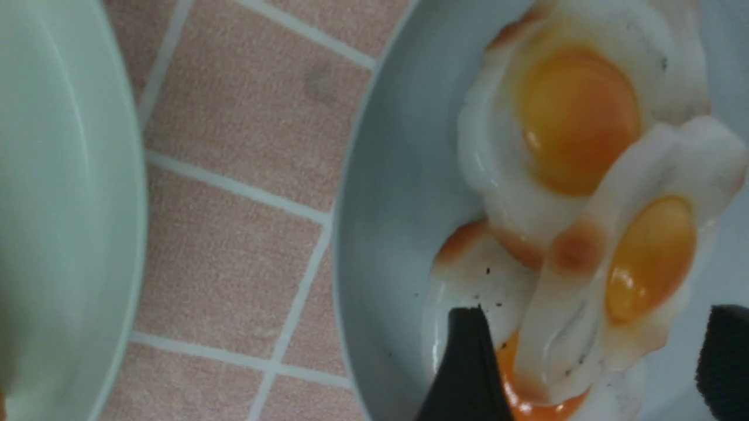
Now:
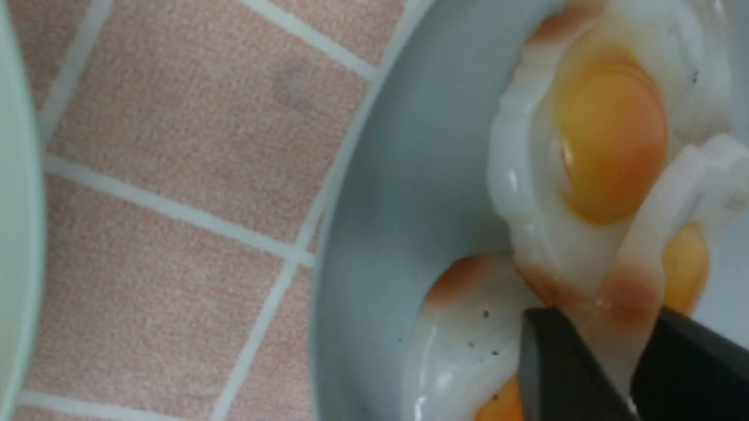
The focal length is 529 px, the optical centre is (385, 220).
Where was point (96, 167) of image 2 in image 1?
[176, 156]
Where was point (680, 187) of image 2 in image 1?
[650, 142]
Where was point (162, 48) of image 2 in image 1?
[219, 62]
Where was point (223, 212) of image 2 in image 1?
[272, 188]
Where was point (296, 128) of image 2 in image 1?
[325, 117]
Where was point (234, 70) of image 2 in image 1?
[274, 75]
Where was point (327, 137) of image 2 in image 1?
[350, 123]
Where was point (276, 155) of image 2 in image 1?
[310, 140]
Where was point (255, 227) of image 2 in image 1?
[297, 199]
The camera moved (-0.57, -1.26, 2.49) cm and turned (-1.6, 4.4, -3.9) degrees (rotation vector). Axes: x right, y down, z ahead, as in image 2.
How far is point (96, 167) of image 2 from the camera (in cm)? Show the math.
In image 1: (176, 156)
Lens distortion: small
Without the rotation = (176, 156) rotated by (1.6, -4.4, 3.9) degrees = (132, 122)
Shift in y = 122 − 167 = -45 px
Pixels from centre = 122 − 220 = -98 px
Depth = (focal length × move down − pixels from centre × move ahead) ÷ shift = (529 × (-1.26) − (-98) × 2.49) ÷ (-45) = (-666.54 − (-244.02)) ÷ (-45) = -422.52 ÷ (-45) = 9.4 cm
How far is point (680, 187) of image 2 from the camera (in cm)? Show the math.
In image 1: (650, 142)
Lens distortion: small
Without the rotation = (650, 142) rotated by (1.6, -4.4, 3.9) degrees = (607, 146)
Shift in x = 607 − 680 = -73 px
Pixels from centre = 607 − 385 = 222 px
Depth = (focal length × move right − pixels from centre × move ahead) ÷ shift = (529 × (-0.57) − 222 × 2.49) ÷ (-73) = (-301.53 − 552.78) ÷ (-73) = -854.31 ÷ (-73) = 11.7 cm
